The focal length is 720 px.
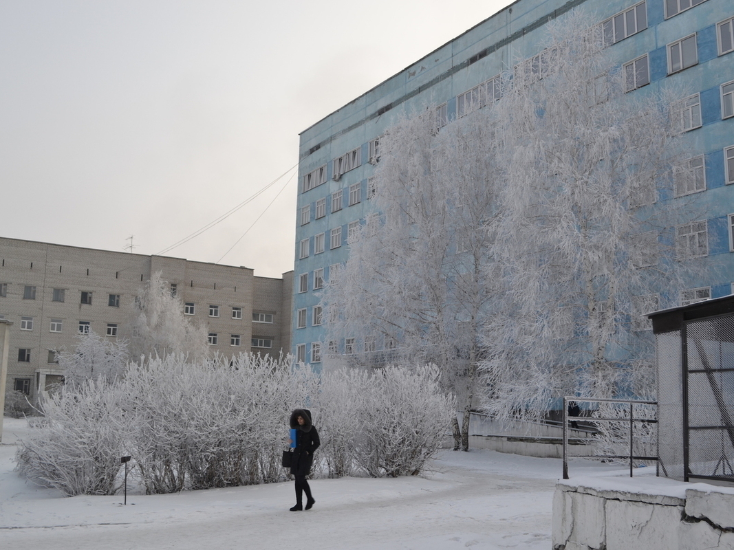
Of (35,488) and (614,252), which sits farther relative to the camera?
(614,252)

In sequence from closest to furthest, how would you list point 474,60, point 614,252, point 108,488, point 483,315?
point 108,488
point 614,252
point 483,315
point 474,60

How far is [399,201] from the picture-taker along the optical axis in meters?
28.5

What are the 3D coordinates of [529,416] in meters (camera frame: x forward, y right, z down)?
(22.24, 5.02, 4.37)

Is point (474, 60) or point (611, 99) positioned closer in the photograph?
point (611, 99)

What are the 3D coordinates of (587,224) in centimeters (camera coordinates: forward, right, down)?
(2170, 664, -153)

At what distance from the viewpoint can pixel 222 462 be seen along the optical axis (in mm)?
14633

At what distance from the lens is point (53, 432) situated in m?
14.0

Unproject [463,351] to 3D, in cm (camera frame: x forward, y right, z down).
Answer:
(2653, 357, 282)

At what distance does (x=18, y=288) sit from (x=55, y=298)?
3153 millimetres

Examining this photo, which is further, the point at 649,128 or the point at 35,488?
the point at 649,128

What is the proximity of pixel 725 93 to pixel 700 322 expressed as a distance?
2133cm

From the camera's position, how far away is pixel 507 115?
24.2 m

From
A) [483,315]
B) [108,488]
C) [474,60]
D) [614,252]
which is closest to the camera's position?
[108,488]

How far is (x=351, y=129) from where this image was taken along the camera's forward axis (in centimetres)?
4944

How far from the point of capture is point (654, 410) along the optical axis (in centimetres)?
1654

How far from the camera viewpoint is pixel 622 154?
21.7m

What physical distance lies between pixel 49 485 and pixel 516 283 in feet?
44.6

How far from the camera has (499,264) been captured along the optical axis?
76.8 ft

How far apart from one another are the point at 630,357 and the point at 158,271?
56.8m

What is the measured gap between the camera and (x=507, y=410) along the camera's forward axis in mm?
21496

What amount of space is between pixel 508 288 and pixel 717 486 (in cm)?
1677

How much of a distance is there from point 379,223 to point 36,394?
4397 centimetres
